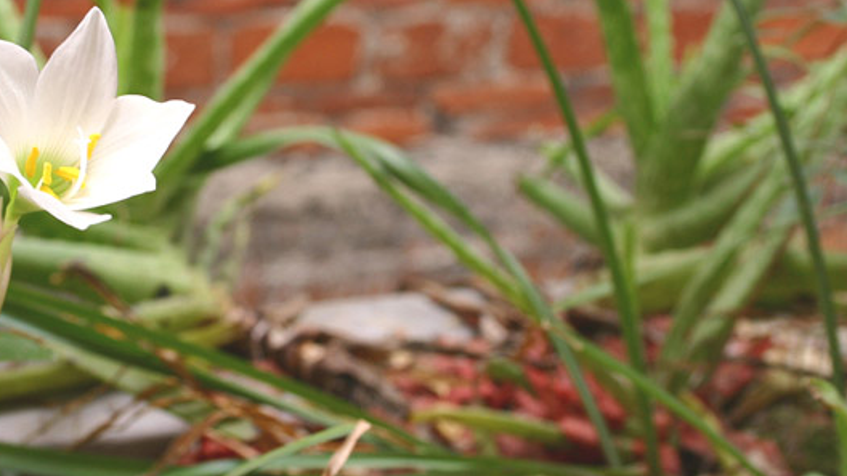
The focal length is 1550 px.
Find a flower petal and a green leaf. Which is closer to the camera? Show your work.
Flower petal: pixel (74, 88), depth ~ 38.7 cm
Green leaf: pixel (316, 12), depth ~ 70.1 cm
Compare the depths: 38.7 < 70.1
Answer: flower petal
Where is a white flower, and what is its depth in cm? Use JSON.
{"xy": [60, 121], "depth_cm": 39.0}
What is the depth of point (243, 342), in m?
0.748
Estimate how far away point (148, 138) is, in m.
0.389
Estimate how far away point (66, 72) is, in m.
0.383
